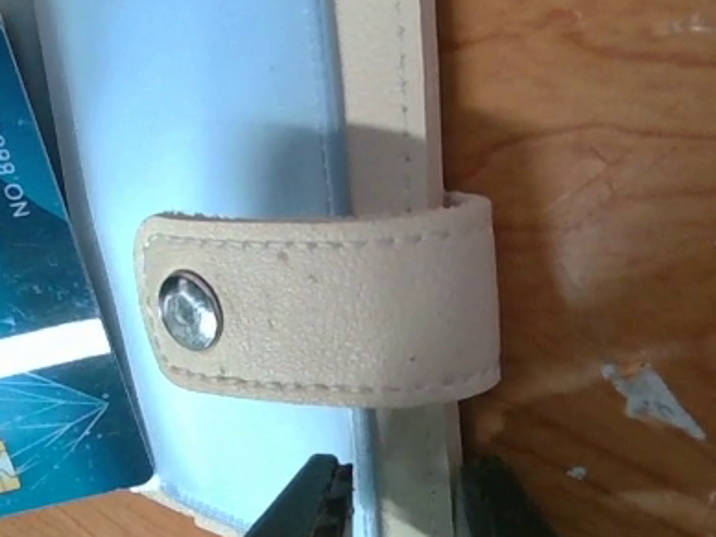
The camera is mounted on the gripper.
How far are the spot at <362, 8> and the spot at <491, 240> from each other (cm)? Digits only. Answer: 3.1
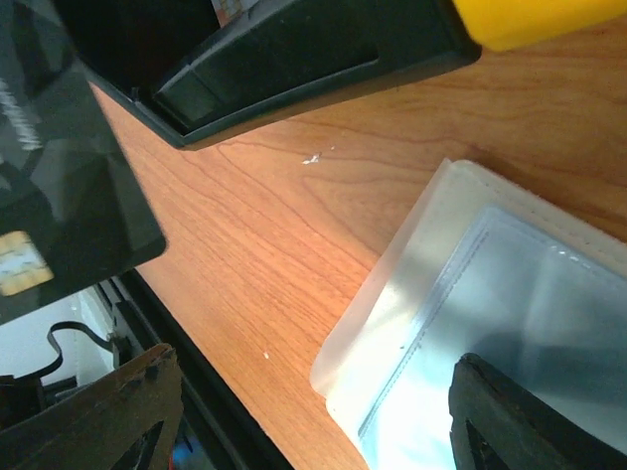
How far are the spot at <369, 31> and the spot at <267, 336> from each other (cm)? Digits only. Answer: 13.9
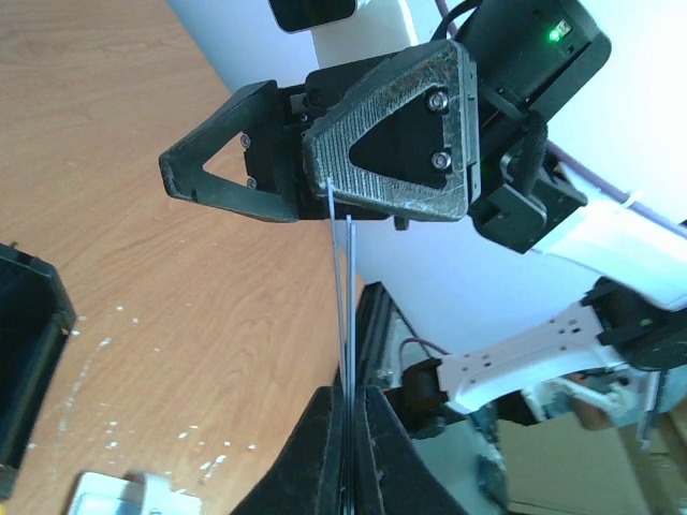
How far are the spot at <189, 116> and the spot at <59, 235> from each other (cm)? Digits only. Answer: 28.2
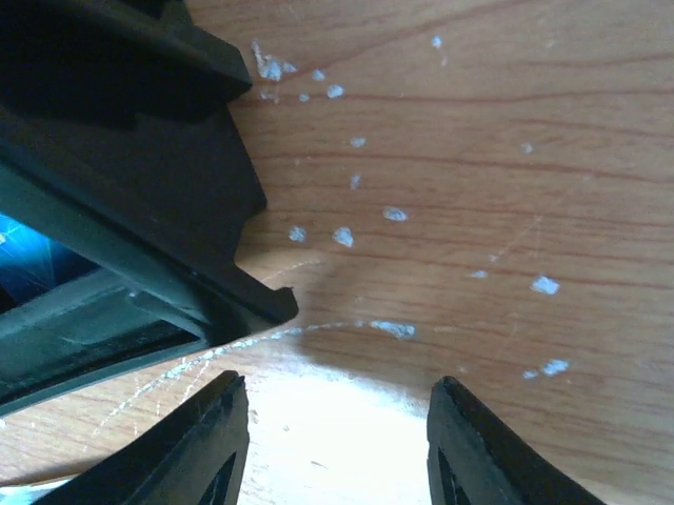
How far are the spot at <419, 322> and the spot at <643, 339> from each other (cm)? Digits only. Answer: 4.4
